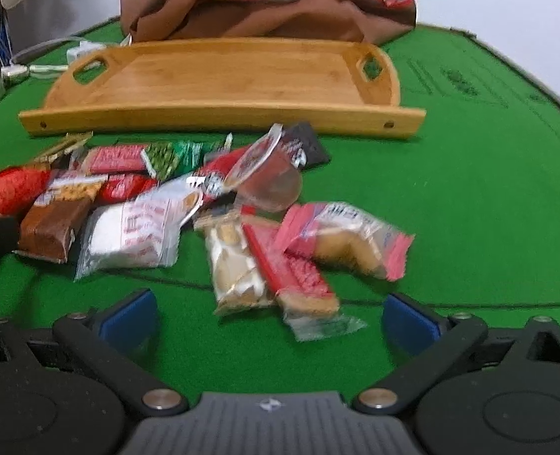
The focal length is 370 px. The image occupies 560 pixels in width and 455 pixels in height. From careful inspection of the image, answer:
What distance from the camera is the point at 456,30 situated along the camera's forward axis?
2.637 ft

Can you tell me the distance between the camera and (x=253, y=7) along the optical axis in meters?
0.461

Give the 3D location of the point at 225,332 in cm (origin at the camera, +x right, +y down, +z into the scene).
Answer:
(-2.4, 4.7, 16.0)

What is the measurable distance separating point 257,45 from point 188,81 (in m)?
0.150

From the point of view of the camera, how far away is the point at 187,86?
1.211 ft

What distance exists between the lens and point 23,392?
50 mm

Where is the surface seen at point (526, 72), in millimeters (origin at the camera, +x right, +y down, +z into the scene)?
(465, -279, 535)

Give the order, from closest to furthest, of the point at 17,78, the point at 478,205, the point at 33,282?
the point at 33,282 → the point at 478,205 → the point at 17,78

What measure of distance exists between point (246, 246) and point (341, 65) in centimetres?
34.7

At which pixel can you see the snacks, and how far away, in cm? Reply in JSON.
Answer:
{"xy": [187, 209], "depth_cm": 20.7}

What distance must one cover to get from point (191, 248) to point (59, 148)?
0.166 metres

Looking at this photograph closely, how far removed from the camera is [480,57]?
0.614 m

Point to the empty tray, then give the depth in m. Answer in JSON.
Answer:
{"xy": [227, 84], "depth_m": 0.371}

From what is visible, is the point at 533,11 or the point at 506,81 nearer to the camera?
the point at 506,81

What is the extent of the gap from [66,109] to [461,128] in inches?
15.24

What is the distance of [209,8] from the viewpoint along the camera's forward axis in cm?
45.7

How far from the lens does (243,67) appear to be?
1.376ft

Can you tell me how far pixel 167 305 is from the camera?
6.67 inches

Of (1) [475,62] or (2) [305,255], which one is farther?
(1) [475,62]
